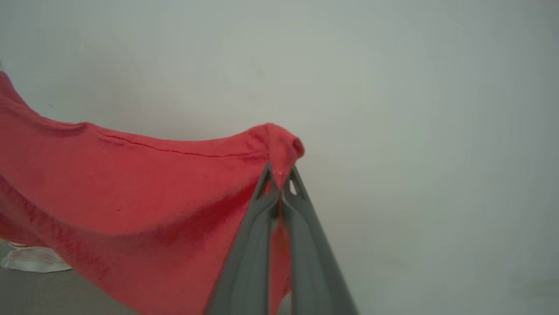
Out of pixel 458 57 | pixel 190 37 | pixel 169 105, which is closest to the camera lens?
pixel 458 57

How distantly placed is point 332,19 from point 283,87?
8.5cm

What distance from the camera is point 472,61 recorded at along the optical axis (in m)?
0.195

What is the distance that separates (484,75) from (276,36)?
213mm

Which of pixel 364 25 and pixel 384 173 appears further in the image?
pixel 384 173

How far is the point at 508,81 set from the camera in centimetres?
19.2

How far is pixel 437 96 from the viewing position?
8.44 inches

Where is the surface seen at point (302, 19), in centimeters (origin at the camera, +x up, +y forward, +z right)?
(14.2, 22.2, 2.7)

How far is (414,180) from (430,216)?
0.192ft

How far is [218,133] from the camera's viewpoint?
0.302m

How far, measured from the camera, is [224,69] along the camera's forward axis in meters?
0.265

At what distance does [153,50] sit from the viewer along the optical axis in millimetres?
280

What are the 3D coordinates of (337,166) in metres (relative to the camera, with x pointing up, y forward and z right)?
(-0.016, 0.276, 0.078)

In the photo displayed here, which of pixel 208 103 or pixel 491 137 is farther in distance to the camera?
pixel 208 103

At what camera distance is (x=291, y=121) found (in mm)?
269

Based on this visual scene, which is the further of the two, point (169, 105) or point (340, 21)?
point (169, 105)

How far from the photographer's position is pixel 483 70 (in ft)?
0.640

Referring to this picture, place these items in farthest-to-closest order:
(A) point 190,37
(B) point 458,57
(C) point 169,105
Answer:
(C) point 169,105 → (A) point 190,37 → (B) point 458,57

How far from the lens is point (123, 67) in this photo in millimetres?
302

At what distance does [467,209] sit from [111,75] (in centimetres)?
52.0

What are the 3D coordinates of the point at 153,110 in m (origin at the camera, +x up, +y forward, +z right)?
(0.065, 0.316, -0.185)

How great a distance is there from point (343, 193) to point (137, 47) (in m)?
0.342

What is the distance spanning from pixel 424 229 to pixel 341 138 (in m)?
0.168
